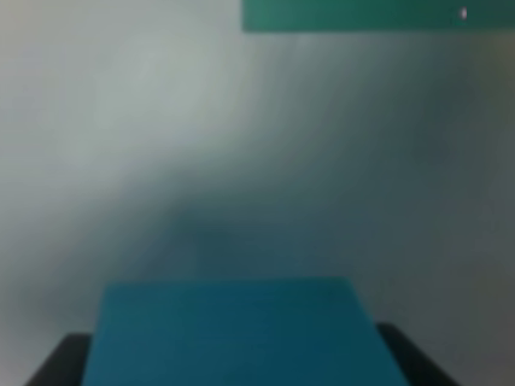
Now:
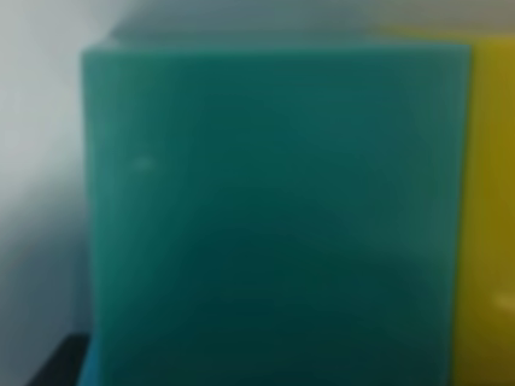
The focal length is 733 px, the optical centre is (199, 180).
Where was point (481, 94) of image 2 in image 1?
out of view
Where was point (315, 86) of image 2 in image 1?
out of view
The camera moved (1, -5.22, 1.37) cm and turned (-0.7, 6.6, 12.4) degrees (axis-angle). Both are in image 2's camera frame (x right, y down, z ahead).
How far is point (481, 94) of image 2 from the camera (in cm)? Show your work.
Match in image 1: out of view, so can't triangulate
Depth by eye ≈ 8.2 cm
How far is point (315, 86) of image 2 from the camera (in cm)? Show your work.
Match in image 1: out of view, so can't triangulate
Depth by eye ≈ 7.6 cm
